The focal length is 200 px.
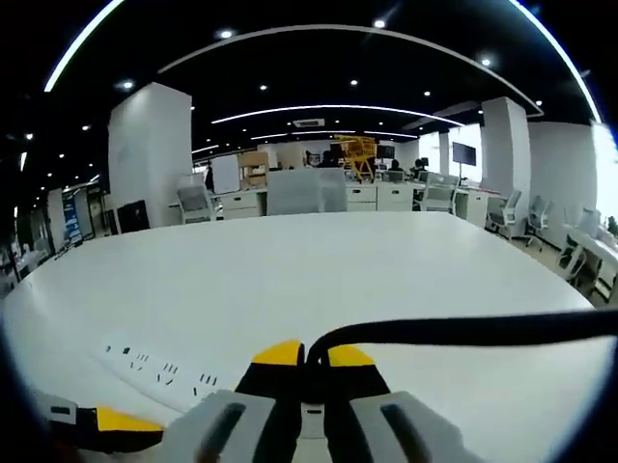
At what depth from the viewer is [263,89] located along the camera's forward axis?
2899 mm

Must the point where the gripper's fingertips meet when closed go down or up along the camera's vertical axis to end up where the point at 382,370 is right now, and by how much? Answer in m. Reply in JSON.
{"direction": "down", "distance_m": 0.042}

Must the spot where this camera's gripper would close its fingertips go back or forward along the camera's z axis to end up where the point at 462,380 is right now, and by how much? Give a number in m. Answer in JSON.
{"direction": "back", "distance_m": 0.028}

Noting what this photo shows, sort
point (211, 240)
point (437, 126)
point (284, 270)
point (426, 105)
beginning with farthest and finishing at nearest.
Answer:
1. point (437, 126)
2. point (426, 105)
3. point (211, 240)
4. point (284, 270)

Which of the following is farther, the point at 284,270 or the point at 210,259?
the point at 210,259

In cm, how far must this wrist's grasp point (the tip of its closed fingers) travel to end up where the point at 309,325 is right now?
6.7

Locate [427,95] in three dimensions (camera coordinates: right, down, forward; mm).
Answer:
(2357, -3077, 2806)

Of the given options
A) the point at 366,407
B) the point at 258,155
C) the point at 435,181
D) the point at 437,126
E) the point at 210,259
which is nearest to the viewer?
the point at 366,407

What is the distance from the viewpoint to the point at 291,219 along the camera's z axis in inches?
24.45

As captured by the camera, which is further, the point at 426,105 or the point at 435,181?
the point at 426,105

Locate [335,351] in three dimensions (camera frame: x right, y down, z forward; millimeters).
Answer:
(11, 48, 83)

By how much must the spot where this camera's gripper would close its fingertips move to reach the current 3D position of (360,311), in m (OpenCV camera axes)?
(0.040, 0.014, 0.076)

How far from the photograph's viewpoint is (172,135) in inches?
80.17

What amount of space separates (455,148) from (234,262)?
12.040 feet

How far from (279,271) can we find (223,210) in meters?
1.904

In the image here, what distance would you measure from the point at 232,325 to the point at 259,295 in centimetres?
5.9

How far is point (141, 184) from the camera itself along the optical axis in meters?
1.777

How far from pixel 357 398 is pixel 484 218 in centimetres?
279.2

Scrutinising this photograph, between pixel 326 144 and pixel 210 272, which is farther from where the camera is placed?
pixel 326 144

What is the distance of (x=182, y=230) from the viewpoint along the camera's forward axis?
60.9 centimetres

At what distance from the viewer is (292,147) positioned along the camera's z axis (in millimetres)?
2635

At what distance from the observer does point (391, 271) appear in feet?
0.910

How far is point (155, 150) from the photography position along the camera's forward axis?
178.5cm

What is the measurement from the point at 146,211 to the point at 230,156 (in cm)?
127.6

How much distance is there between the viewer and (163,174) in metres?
2.016

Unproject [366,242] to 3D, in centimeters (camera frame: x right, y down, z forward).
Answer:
(10.8, -0.5, 39.6)

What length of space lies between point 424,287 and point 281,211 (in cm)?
97.7
